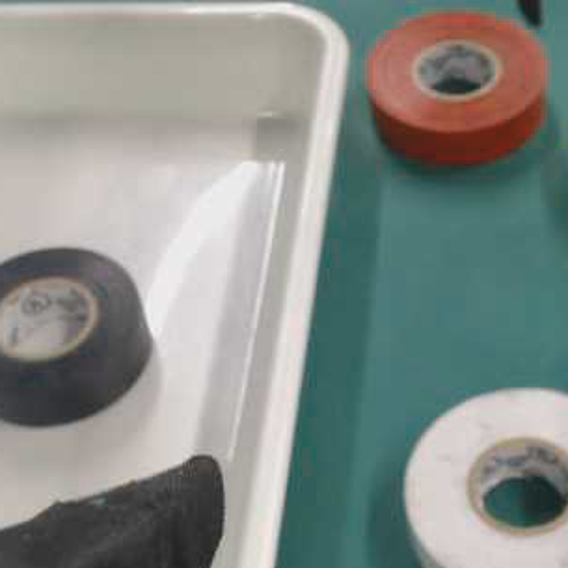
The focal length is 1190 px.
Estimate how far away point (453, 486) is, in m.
0.373
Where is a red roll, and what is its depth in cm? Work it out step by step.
Position in the image: (459, 79)
Opposite edges: (369, 88), (544, 88)
Size in the image = 544 - 369 = 175 px
Actual size: about 7.0 cm
Distance = focal length * actual size / size in the image = 1190 * 7.0 / 175 = 47.6 cm
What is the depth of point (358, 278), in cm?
44.9
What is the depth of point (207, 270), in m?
0.452
